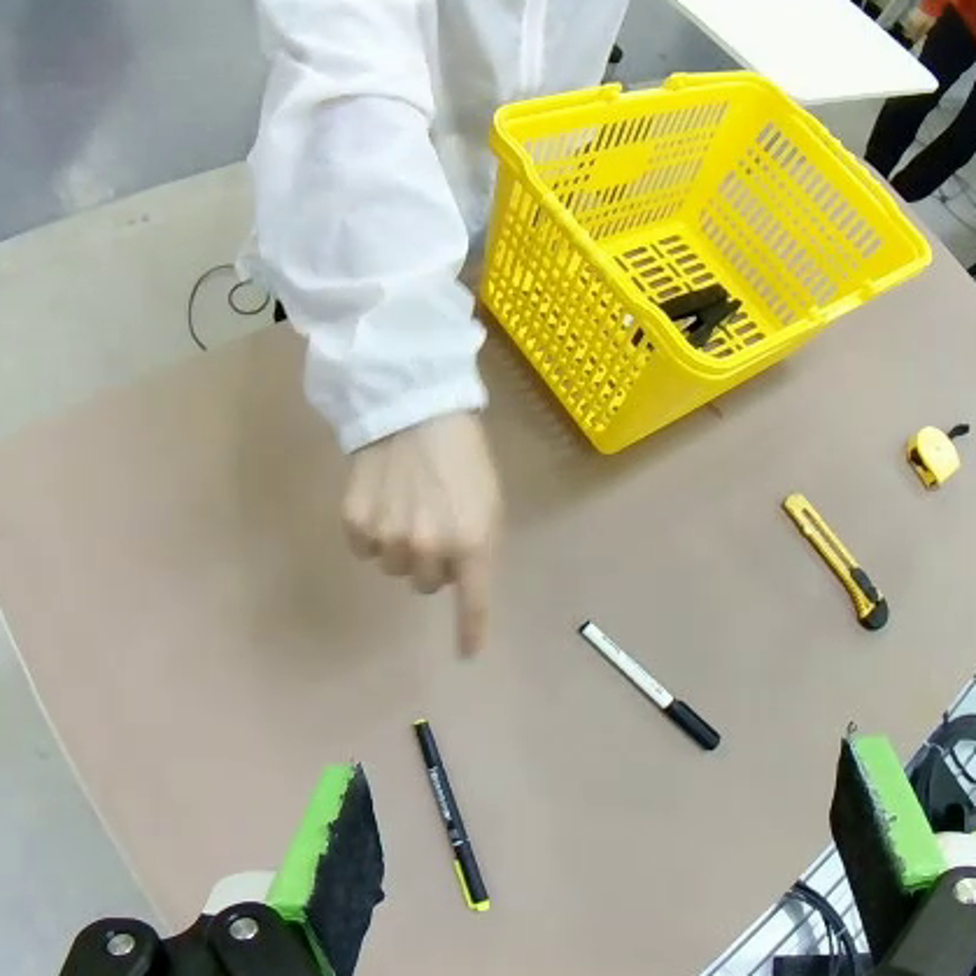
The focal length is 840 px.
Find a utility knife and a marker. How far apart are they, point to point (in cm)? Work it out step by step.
Utility knife: pixel (837, 562), depth ≈ 72.4 cm
Marker: pixel (646, 688), depth ≈ 61.2 cm
Gap across the image ≈ 20.6 cm
Depth gap = 72.4 − 61.2 = 11.2 cm
Total distance = √(gap across the image² + depth gap²) = √(20.6² + 11.2²) = 23.4 cm
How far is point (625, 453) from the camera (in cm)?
70.7
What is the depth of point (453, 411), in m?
0.45
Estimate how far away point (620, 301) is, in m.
0.53
